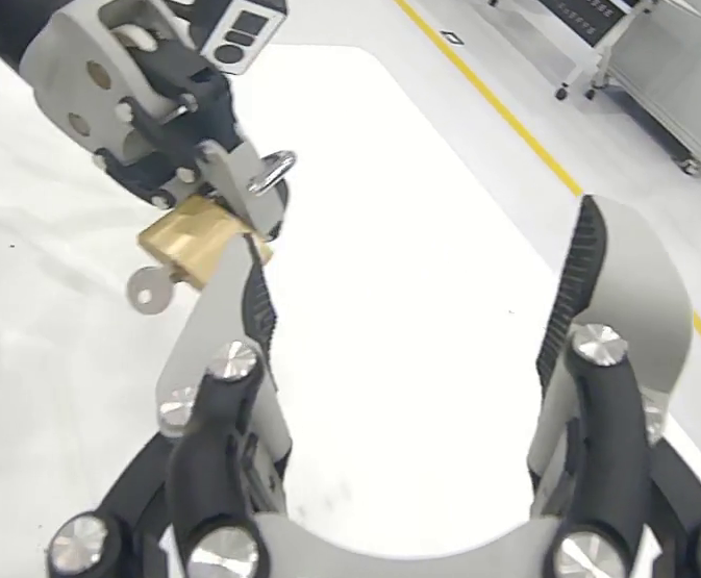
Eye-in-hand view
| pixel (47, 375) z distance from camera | 0.30 m |
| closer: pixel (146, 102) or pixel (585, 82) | Pixel (146, 102) |
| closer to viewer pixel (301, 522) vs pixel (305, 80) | Pixel (301, 522) |
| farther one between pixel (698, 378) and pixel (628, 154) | Pixel (628, 154) |
